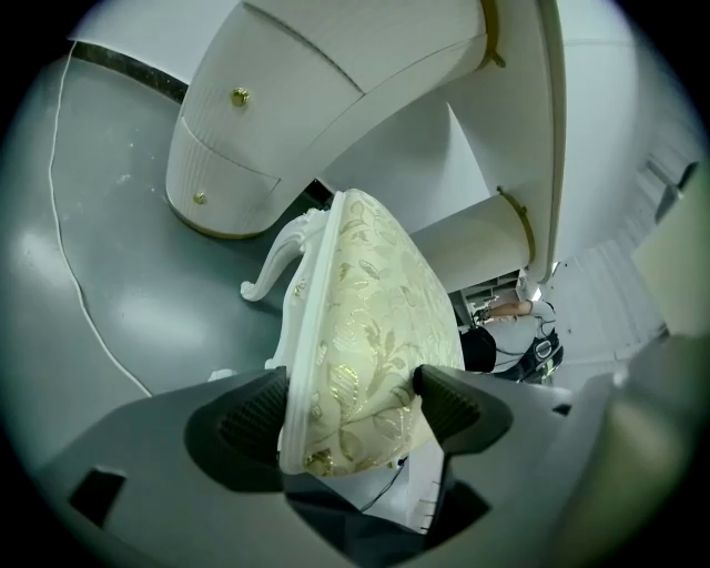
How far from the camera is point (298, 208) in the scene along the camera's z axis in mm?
723

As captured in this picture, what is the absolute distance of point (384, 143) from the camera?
65.0 centimetres

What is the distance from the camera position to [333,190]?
85.8 centimetres

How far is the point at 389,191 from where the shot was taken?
2.809 feet
